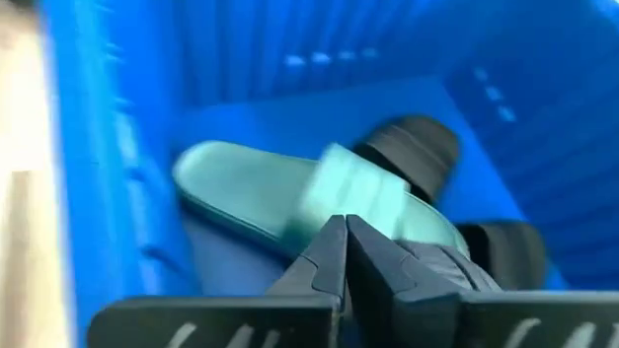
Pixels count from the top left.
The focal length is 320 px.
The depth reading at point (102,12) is 14.8 centimetres.
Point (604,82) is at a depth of 28.5 centimetres.
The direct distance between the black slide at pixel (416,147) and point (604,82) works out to 17.4 centimetres.
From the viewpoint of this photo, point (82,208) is 10.5 centimetres away.
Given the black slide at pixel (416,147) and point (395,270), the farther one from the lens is the black slide at pixel (416,147).
